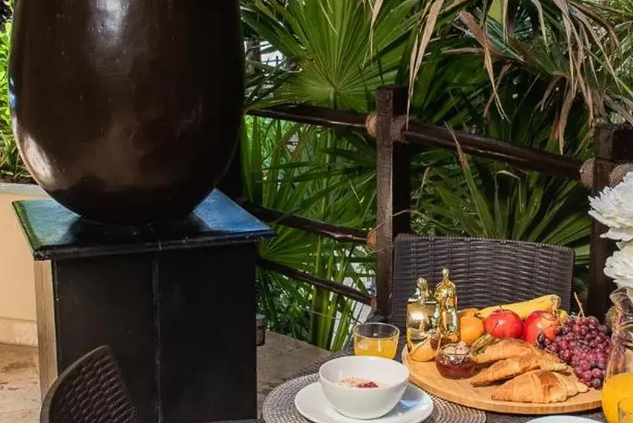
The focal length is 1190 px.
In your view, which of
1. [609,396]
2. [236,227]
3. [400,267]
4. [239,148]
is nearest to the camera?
[609,396]

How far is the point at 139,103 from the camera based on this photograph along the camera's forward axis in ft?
9.87

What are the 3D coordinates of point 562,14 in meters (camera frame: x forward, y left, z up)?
(3.00, -0.62, 0.49)

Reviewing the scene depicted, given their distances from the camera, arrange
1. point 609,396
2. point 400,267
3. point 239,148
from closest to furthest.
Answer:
point 609,396, point 400,267, point 239,148

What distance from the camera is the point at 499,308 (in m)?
2.32

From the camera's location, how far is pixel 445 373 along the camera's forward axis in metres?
2.17

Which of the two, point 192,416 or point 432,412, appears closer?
point 432,412

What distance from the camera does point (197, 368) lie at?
3331 mm

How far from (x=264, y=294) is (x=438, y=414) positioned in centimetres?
255

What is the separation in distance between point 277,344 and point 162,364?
1.12m

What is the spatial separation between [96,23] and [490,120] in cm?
137

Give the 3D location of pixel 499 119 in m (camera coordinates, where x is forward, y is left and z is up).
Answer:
(3.75, -0.58, 0.29)

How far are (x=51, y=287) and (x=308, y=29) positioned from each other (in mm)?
1182

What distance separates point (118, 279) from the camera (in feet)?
10.5

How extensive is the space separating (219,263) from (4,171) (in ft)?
6.76

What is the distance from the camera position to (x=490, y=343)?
2198 millimetres

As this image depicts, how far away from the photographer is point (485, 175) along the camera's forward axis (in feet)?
12.7

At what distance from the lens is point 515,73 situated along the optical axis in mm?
3735

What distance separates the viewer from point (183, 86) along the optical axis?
120 inches

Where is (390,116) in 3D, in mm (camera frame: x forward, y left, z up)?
(3628, -226, 289)

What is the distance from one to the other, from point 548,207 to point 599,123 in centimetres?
88

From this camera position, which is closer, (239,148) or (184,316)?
(184,316)
